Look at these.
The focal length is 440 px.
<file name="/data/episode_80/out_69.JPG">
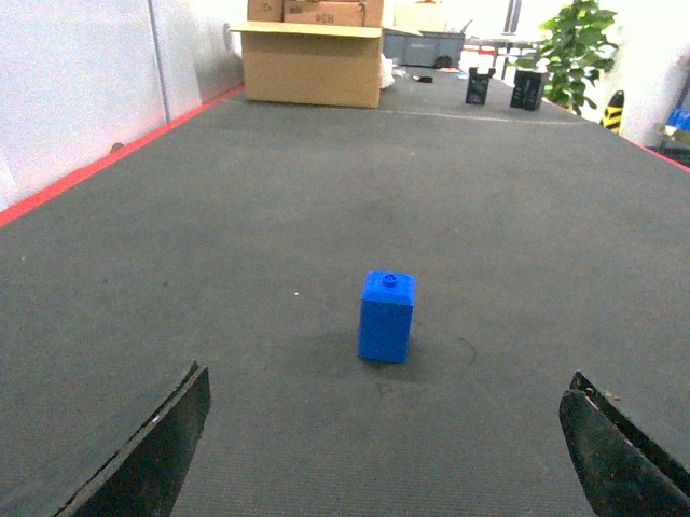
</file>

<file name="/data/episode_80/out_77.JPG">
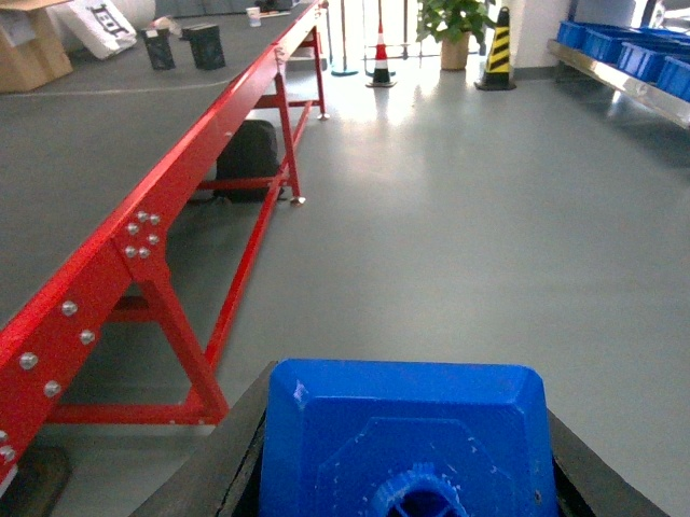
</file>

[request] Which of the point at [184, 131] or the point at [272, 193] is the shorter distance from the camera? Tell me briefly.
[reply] I'd say the point at [184, 131].
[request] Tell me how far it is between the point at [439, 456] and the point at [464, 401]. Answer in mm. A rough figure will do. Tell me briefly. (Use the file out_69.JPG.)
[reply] That's roughly 60 millimetres.
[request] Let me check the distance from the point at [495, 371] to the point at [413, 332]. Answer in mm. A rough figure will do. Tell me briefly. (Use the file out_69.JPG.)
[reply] It's about 86 millimetres.
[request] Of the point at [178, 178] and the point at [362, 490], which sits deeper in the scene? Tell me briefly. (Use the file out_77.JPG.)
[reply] I think the point at [178, 178].
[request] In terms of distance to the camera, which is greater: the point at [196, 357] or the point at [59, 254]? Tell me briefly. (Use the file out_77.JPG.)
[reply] The point at [196, 357] sits farther back.
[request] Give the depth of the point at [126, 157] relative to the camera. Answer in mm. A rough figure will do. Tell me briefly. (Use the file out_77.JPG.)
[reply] Estimated at 927 millimetres.
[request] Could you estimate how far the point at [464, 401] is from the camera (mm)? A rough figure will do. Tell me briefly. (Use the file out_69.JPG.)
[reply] It's roughly 362 millimetres from the lens.
